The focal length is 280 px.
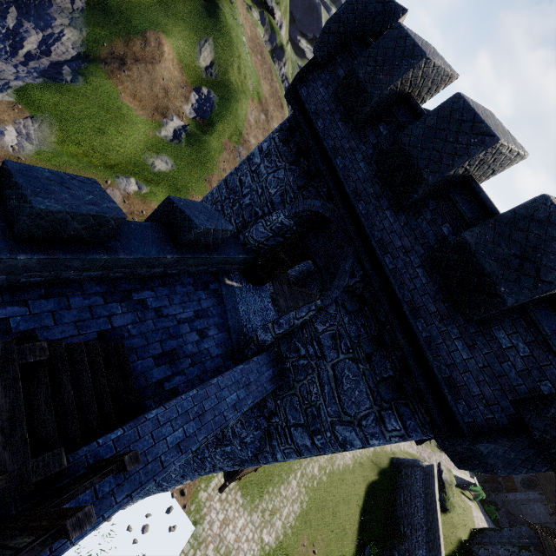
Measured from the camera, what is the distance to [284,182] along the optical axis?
883 centimetres

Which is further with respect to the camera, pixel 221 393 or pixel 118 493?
pixel 221 393

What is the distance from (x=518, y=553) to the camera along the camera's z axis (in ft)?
72.9

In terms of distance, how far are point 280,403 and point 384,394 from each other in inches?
116

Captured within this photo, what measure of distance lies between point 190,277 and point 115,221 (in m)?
3.47

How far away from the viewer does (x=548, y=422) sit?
3.91 metres

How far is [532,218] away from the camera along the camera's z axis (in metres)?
4.23

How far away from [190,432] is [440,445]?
4477mm

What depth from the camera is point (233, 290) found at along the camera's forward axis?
9438 millimetres

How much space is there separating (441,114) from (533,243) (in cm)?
291

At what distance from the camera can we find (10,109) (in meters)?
18.8

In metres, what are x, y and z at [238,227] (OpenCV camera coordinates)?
(-1.40, -1.80, 9.83)

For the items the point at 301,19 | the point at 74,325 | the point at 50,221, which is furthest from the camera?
the point at 301,19

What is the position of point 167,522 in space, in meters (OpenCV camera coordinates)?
(-5.22, 11.53, 13.10)

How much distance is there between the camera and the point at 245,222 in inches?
380

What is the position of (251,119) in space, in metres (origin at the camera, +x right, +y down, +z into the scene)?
(-3.58, -21.42, 37.56)

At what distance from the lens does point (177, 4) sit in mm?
31891

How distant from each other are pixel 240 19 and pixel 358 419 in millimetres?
52769

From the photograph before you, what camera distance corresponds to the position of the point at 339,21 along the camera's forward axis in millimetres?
7375

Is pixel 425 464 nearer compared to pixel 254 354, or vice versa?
pixel 254 354

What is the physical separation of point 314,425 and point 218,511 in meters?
12.9

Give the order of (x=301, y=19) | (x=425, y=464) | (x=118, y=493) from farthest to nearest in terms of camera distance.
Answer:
(x=301, y=19)
(x=425, y=464)
(x=118, y=493)

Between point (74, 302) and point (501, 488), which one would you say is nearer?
point (74, 302)
